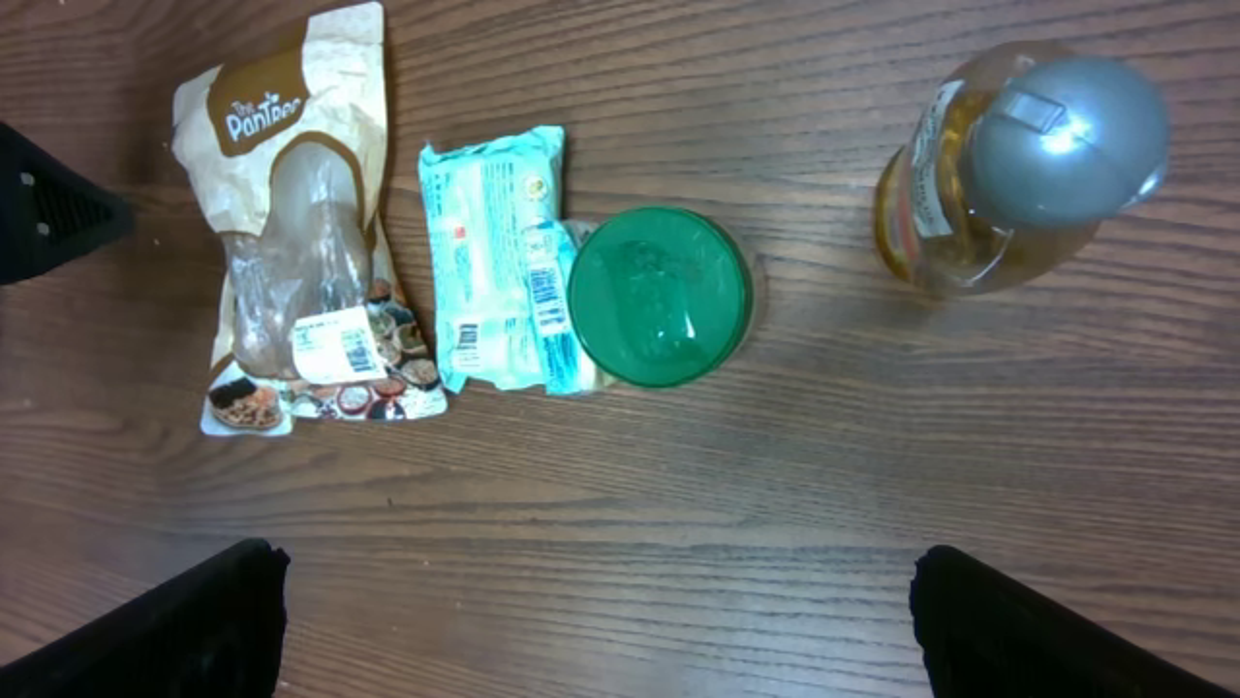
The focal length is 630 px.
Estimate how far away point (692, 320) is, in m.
0.22
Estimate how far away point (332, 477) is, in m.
0.39
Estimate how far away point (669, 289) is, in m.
0.22
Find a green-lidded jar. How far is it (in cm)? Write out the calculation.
Pixel: (665, 282)
Opposite edges: (578, 256), (743, 338)
Apparent size = √((743 − 578)² + (338 − 256)²) = 184 px
Physical size ≈ 6.7 cm
Depth = focal length × physical size / apparent size = 630 × 6.7 / 184 = 22.9 cm
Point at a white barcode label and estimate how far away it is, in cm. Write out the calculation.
Pixel: (338, 357)
Opposite edges: (328, 313), (342, 381)
Apparent size = √((342 − 328)² + (381 − 313)²) = 69 px
Physical size ≈ 3.7 cm
Depth = focal length × physical size / apparent size = 630 × 3.7 / 69 = 33.8 cm
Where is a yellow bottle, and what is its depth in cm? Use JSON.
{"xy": [1031, 158], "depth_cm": 11.4}
